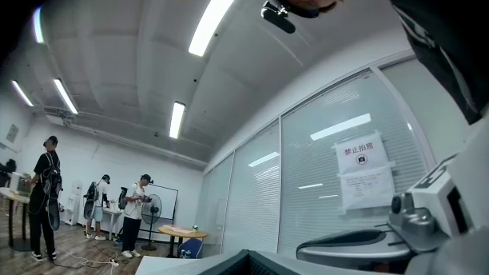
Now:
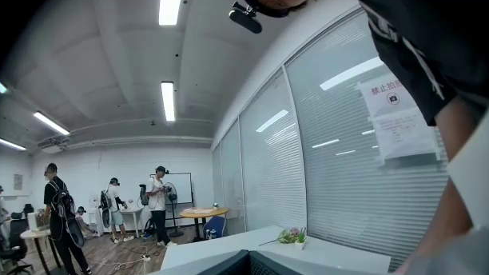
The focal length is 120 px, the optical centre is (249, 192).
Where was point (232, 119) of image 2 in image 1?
[229, 151]
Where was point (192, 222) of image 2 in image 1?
[168, 240]
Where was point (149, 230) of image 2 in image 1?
[122, 236]
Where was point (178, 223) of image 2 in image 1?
[153, 237]
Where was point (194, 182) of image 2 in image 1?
[179, 200]
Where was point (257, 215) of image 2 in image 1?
[233, 245]
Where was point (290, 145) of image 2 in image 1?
[274, 184]
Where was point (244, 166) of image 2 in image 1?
[229, 196]
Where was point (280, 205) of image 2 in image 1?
[256, 238]
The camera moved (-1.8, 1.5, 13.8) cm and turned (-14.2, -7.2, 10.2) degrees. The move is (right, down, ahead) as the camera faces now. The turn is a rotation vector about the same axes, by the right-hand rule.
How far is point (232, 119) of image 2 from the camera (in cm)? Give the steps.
Same point in image 1: (229, 151)
Lens distortion: too large to triangulate
Depth ≈ 206.7 cm
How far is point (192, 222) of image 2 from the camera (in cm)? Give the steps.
Same point in image 1: (168, 240)
Lens distortion: too large to triangulate
Depth ≈ 368.9 cm
